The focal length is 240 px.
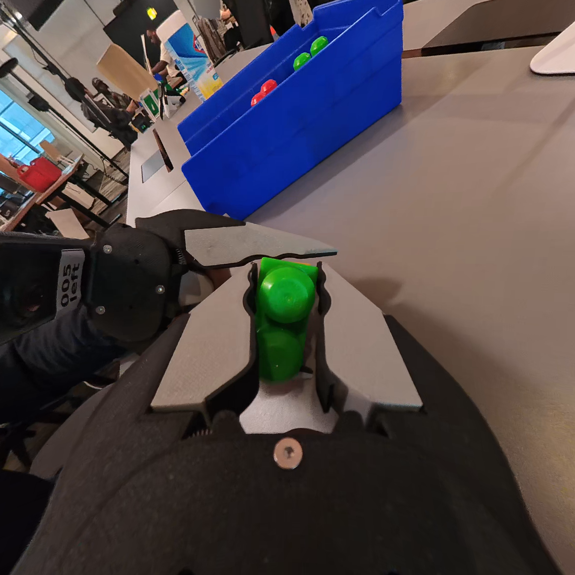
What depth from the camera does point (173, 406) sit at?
62mm

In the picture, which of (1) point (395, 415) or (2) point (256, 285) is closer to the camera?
(1) point (395, 415)

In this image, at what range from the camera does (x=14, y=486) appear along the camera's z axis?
273 mm

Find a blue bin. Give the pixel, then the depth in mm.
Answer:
(295,140), 290 mm

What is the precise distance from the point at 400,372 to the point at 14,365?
0.402 m

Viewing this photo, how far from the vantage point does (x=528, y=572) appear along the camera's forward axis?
0.037 m

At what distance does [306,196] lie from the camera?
30.3 cm

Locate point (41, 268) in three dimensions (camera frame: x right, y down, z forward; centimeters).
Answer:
(-11.3, -0.9, 11.0)

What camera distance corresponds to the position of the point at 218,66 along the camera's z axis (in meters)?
1.302

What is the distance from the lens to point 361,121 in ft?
1.000

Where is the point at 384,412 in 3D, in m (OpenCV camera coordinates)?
(0.025, 0.032, 0.061)

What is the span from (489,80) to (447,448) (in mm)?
368

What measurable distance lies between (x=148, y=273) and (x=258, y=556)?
6.09 inches

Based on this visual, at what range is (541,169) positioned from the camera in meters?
0.178

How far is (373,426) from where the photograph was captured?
0.064 meters

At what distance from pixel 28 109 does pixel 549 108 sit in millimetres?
7150

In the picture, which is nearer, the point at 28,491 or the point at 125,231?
the point at 125,231

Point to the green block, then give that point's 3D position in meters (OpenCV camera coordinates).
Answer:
(283,317), at (-0.002, 0.014, 0.114)

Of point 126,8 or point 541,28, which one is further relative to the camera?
point 126,8
